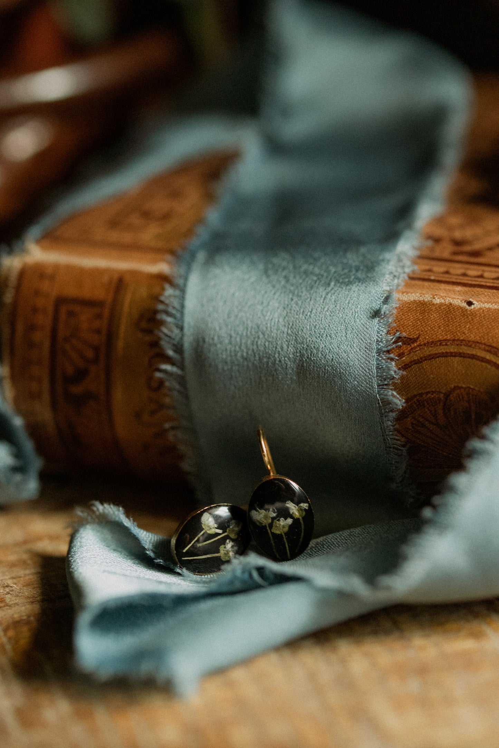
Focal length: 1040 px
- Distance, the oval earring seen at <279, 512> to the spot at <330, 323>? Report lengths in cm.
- about 3.7 cm
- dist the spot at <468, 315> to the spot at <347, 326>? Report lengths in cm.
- about 2.2 cm
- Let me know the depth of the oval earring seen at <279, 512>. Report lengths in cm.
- about 18.7 cm
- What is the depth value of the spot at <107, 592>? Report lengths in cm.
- about 17.3 cm
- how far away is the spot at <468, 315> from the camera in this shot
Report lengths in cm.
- about 19.2 cm
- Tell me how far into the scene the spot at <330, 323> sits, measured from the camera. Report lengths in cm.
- about 19.7 cm
